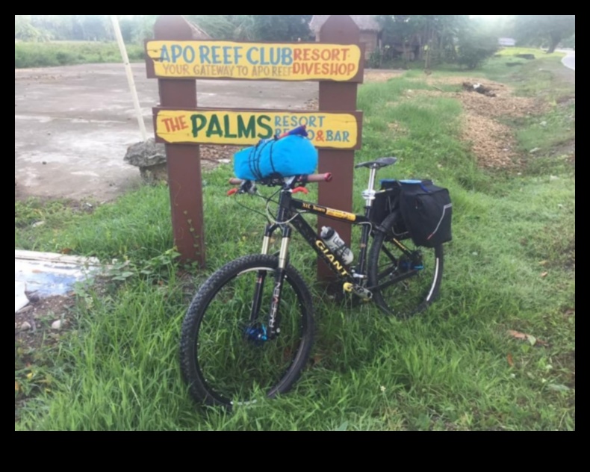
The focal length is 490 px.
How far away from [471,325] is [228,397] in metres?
1.63

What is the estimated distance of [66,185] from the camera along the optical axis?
598 cm

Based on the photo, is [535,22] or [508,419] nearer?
[508,419]

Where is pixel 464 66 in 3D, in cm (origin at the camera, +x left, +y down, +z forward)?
(-1081, -1081, 3141)

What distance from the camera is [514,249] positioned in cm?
425

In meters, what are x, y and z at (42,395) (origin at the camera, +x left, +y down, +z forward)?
(1.24, 0.78, 2.42)

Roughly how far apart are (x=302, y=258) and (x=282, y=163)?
1.24 metres

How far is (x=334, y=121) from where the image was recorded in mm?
3049

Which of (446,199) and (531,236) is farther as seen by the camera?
(531,236)

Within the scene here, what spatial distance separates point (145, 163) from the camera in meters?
5.62

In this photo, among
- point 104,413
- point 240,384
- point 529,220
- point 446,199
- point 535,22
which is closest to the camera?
point 104,413

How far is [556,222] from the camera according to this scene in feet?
15.5

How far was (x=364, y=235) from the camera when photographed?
3.11 metres

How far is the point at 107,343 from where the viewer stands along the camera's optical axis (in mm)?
2643

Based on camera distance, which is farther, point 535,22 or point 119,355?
point 535,22

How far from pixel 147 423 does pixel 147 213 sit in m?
2.24

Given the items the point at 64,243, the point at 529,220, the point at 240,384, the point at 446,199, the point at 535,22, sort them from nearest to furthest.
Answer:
1. the point at 240,384
2. the point at 446,199
3. the point at 64,243
4. the point at 529,220
5. the point at 535,22

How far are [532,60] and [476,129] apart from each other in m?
30.3

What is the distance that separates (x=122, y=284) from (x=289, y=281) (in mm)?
1201

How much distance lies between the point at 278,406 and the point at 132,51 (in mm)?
30259

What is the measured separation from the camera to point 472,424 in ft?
7.68

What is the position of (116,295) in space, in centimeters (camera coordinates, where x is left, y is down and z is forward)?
(110, 37, 305)

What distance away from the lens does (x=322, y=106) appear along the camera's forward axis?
308cm
